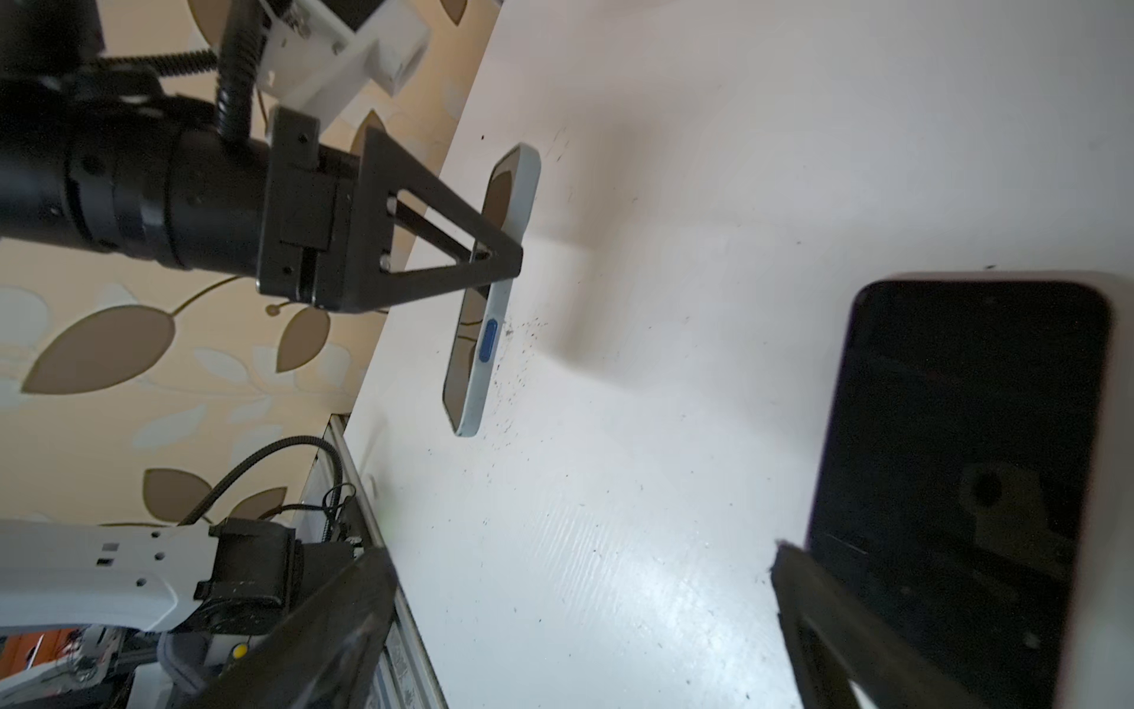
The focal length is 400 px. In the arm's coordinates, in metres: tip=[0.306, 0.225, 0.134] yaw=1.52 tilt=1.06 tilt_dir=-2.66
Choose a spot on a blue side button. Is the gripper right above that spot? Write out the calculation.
Blue side button: pixel (489, 343)
Where the gripper would land: (763, 551)
Error right in the image ≈ -0.102 m
Error up in the image ≈ 0.096 m
Image right, in the arm's axes = (cos(yaw), sin(yaw)) = (cos(1.52), sin(1.52)) = (0.051, 0.999)
Image up, in the arm's axes = (-sin(yaw), cos(yaw)) = (-0.999, 0.051)
Move = error right × image right + error up × image up = -0.102 × (0.051, 0.999) + 0.096 × (-0.999, 0.051) = (-0.101, -0.097) m
Target = tip + move = (0.306, 0.225) + (-0.101, -0.097) = (0.205, 0.128) m
Distance to move = √((-0.101)² + (-0.097)²) = 0.140 m
Lined up (within 0.02 m)? 0.140 ≥ 0.02, so no
